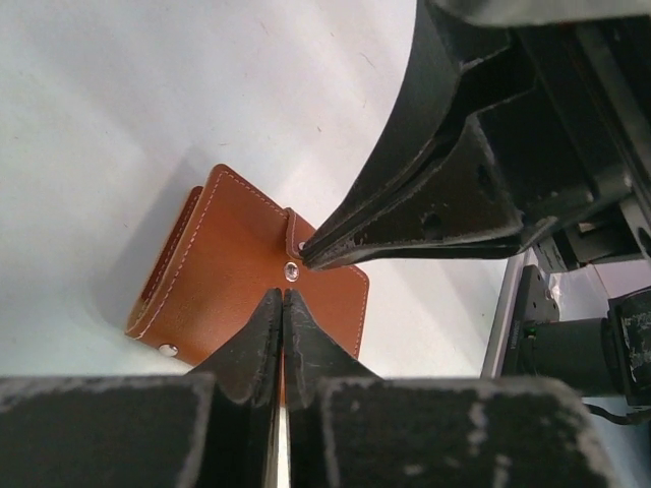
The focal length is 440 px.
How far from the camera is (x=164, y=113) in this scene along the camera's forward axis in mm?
189

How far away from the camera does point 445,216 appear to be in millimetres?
109

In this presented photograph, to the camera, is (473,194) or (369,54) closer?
(473,194)

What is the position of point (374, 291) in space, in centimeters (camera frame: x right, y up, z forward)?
(2.9, -2.9, 27.0)

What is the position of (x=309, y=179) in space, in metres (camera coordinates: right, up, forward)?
(-0.010, 0.037, 0.251)

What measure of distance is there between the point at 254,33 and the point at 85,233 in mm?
158

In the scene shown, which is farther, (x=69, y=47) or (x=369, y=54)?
(x=369, y=54)

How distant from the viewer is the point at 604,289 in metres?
0.669

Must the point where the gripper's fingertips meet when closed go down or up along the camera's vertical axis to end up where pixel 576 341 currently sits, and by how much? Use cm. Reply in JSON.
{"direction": "down", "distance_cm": 5.9}

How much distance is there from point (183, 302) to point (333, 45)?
225mm

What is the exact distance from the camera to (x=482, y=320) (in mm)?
369

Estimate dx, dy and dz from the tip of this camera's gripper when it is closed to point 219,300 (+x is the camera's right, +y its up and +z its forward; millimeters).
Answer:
(-26, -4, 17)

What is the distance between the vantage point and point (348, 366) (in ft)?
0.272

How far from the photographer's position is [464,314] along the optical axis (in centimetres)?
34.8

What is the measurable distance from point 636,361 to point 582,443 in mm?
364

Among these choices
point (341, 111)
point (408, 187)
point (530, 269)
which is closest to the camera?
point (408, 187)

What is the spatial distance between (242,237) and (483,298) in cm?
26.5

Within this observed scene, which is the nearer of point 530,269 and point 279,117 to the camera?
point 279,117

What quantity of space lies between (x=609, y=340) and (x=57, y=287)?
37.6cm

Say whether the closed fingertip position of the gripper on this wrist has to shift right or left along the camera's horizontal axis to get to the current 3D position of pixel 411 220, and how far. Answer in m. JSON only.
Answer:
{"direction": "right", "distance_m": 0.038}

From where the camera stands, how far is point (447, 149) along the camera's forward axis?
4.17 inches

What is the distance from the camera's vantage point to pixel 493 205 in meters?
0.086

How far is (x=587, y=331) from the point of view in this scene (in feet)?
1.186

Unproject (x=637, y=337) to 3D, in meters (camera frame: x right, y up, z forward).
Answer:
(0.222, -0.067, 0.331)

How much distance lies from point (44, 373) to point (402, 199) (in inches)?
4.87

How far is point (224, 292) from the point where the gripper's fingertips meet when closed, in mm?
31

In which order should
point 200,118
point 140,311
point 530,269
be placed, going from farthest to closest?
point 530,269
point 200,118
point 140,311
